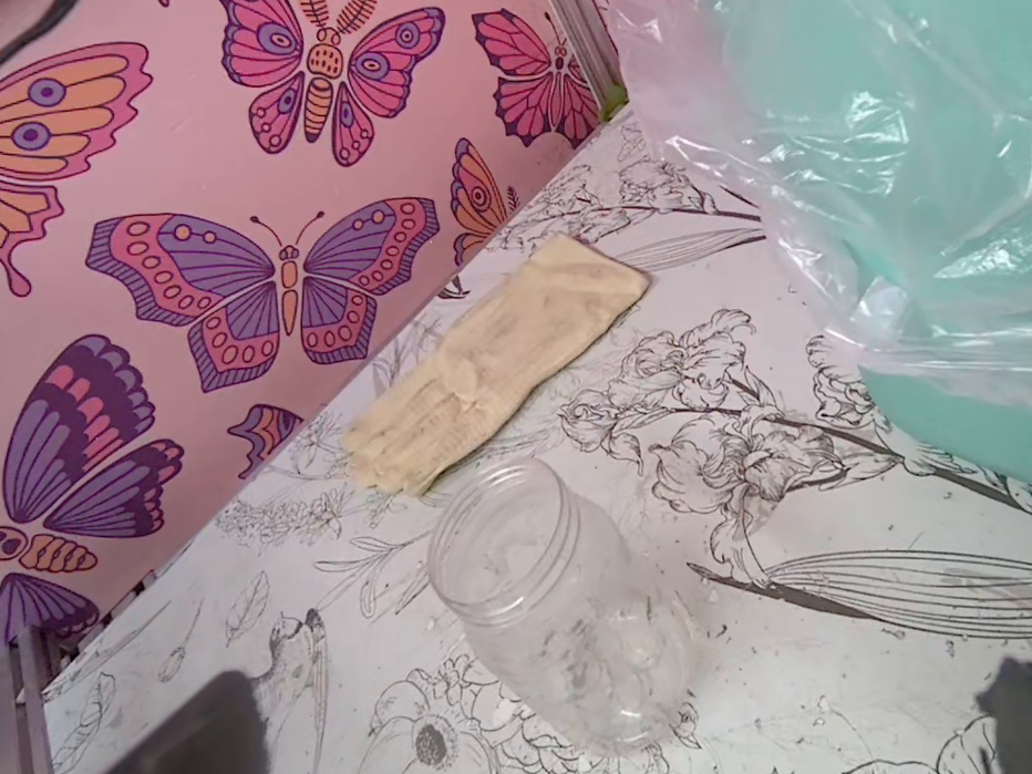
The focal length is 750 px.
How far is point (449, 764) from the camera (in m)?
0.375
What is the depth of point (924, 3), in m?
0.188
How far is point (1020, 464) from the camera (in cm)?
32.9
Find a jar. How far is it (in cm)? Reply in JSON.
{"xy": [579, 626], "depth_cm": 29.1}
